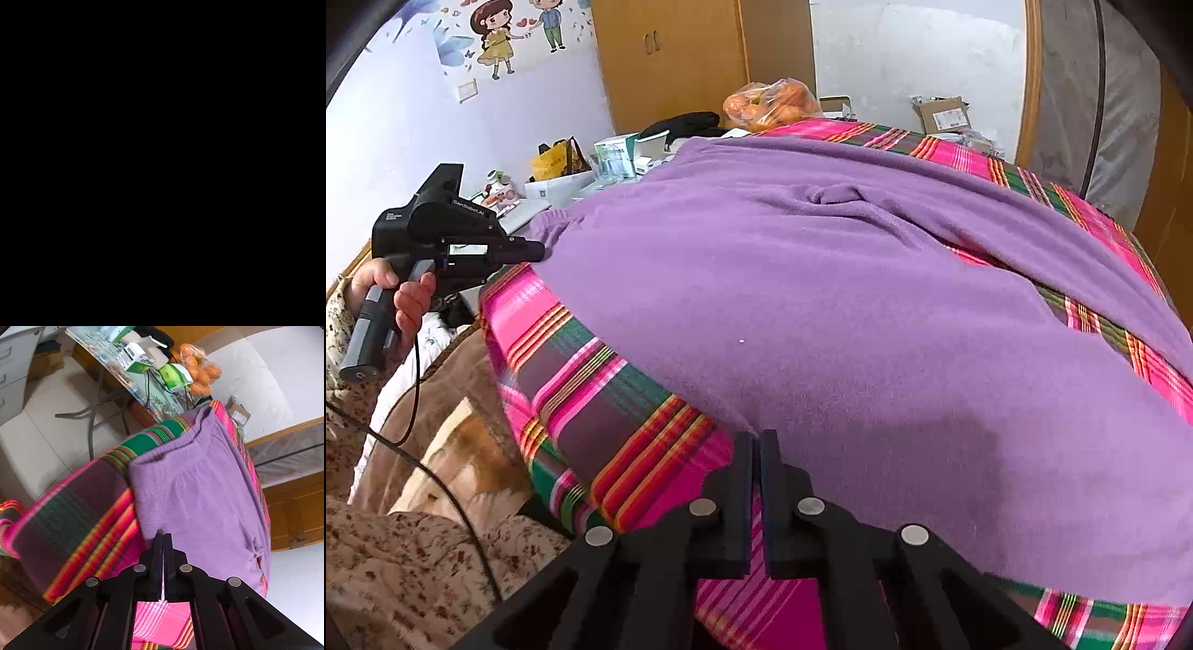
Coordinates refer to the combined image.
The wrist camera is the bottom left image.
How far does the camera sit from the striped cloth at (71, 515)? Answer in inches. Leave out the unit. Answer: 3.4
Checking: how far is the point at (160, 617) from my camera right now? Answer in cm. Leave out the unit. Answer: 10.4
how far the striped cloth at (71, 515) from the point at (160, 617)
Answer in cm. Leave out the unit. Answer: 11.7
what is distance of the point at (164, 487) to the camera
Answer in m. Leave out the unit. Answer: 0.140
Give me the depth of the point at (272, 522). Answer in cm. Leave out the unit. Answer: 132.4
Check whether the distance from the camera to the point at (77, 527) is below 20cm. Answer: yes
